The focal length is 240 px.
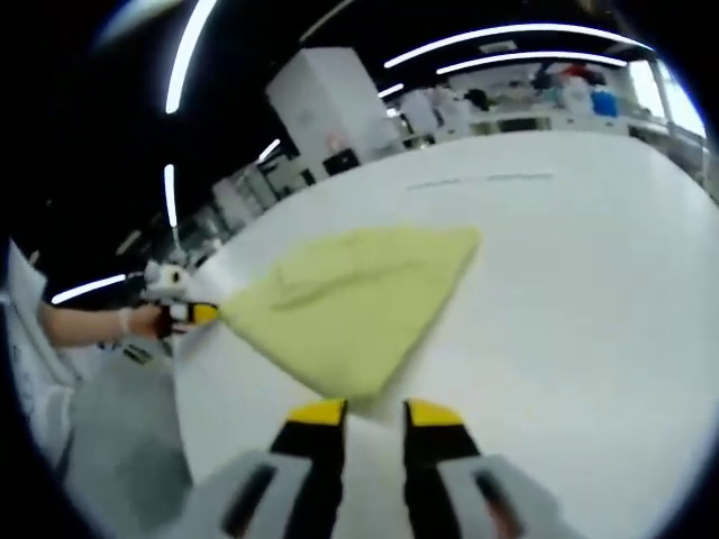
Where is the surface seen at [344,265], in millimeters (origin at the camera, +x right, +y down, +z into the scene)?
(-32, -29, 289)

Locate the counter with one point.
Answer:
(584, 292)

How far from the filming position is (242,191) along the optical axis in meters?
4.912

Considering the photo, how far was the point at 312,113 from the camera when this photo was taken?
2.279 metres

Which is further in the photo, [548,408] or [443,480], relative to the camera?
[548,408]

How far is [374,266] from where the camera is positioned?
258 mm

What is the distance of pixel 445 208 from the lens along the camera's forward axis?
0.310 meters

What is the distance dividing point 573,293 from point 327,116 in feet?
9.977

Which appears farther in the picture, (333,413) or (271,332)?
(271,332)

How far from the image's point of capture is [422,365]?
0.468ft

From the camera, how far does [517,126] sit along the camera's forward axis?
2.008m

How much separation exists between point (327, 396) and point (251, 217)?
6133 mm

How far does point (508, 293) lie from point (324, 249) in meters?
0.283

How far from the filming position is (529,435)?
7.9 centimetres

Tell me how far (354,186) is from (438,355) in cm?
71.0

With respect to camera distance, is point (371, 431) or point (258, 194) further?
point (258, 194)

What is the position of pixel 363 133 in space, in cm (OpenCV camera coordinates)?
(-8.2, -192.5, 243.8)

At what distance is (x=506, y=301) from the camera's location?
0.490 ft
